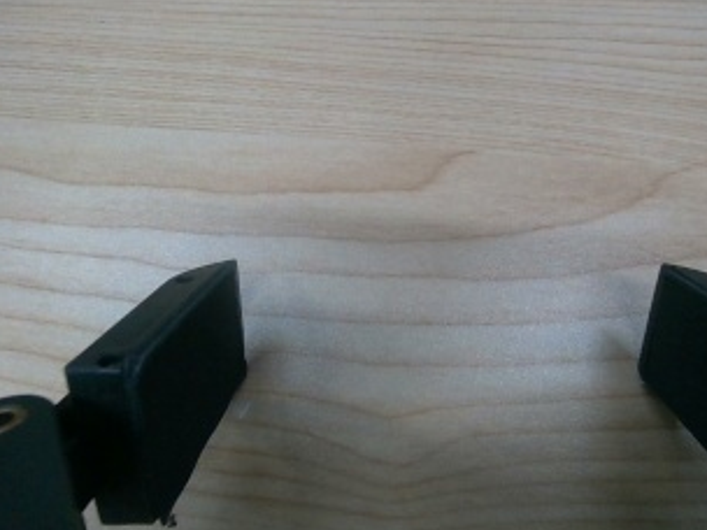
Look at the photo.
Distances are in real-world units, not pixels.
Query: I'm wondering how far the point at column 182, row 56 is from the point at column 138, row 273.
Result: 86 mm.
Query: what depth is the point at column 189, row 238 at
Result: 154 mm.
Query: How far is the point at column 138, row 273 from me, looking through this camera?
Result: 150 mm.
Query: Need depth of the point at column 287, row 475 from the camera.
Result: 123 mm.
